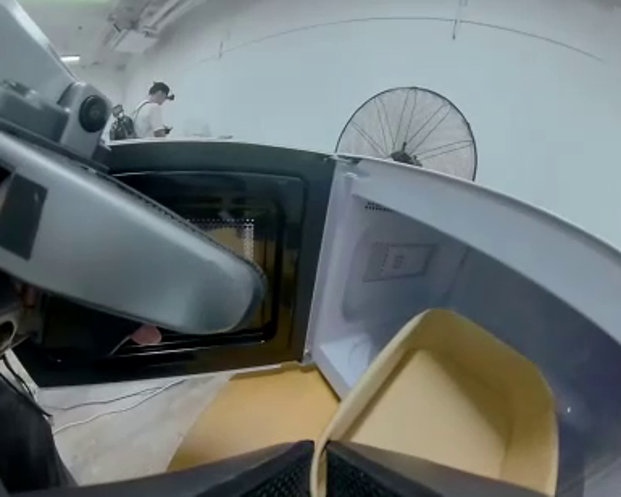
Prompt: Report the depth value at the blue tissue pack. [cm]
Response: not in view

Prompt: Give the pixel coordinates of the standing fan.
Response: 408,137

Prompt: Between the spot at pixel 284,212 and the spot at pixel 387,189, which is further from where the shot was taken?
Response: the spot at pixel 284,212

